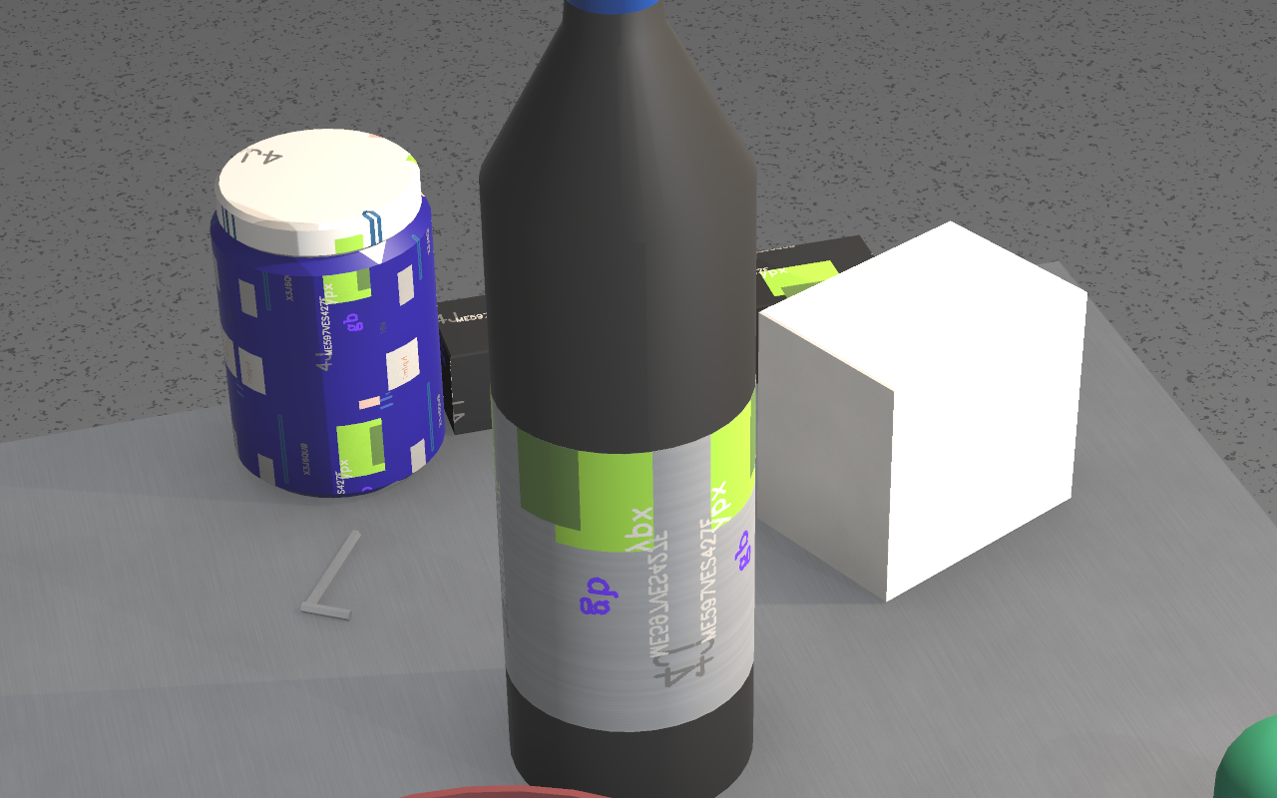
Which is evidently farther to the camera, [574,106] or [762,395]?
[762,395]

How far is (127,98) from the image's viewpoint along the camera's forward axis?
3.199 metres

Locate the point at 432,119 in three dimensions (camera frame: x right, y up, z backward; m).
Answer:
(-0.225, 0.306, -3.146)

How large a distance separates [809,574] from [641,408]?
230mm

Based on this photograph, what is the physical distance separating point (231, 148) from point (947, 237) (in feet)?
6.730

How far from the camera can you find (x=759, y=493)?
3.736ft

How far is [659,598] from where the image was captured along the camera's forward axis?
94.9cm

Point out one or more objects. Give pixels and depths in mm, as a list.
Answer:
- box (918,407): 1060 mm

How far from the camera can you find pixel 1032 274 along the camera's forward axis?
1.111 meters

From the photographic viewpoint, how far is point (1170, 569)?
1.115 meters

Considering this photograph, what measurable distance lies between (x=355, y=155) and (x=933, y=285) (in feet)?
0.767

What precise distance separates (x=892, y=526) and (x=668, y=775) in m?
0.148

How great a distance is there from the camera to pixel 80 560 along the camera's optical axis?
113.2cm

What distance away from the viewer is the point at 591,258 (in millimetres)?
876

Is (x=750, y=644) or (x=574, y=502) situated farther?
(x=750, y=644)

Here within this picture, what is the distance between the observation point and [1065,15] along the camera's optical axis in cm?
333.2

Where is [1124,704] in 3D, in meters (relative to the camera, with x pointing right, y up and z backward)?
(0.177, -0.111, -1.048)

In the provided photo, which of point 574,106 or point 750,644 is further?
point 750,644
